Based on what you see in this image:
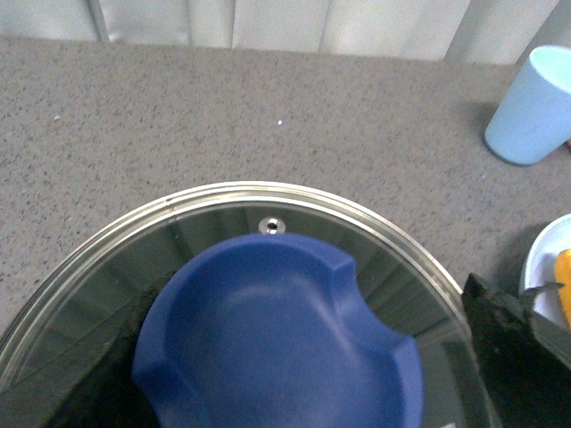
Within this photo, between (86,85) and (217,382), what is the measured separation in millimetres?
326

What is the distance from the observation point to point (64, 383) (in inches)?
2.37

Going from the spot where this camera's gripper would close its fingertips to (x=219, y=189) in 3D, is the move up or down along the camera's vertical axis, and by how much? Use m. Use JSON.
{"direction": "up", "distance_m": 0.031}

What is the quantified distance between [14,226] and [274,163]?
18.3 centimetres

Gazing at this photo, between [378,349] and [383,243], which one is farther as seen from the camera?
[383,243]

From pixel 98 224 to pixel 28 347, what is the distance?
0.133 metres

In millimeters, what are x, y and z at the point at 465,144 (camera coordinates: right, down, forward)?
(176, -73, 345)

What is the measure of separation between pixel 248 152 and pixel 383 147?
0.405 ft

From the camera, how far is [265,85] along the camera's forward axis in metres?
0.350

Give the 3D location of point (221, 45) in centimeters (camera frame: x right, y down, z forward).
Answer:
(-6.8, -18.8, 38.3)

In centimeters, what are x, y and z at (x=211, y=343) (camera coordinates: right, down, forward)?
(-1.6, 2.6, 7.5)

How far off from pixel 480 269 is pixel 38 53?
1.385ft

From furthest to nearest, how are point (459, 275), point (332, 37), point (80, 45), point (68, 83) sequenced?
1. point (332, 37)
2. point (80, 45)
3. point (68, 83)
4. point (459, 275)

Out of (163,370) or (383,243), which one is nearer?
(163,370)

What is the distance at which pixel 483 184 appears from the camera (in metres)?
0.315

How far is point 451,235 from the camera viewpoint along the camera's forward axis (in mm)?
274

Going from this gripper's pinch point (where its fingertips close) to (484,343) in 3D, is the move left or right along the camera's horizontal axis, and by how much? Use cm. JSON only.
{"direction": "right", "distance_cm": 4.0}

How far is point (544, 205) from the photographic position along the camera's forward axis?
31.0 centimetres

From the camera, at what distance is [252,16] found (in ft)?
1.160

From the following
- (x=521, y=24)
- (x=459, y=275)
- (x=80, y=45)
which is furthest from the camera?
(x=521, y=24)

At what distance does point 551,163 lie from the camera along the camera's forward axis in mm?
348

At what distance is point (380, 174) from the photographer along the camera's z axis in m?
0.302

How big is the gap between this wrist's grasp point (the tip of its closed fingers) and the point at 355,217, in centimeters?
5.7

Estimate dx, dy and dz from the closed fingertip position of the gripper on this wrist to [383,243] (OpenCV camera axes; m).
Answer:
(0.030, -0.008, 0.045)

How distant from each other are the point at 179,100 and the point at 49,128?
0.105m

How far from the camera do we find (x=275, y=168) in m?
0.287

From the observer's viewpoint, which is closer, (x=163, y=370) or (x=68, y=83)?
(x=163, y=370)
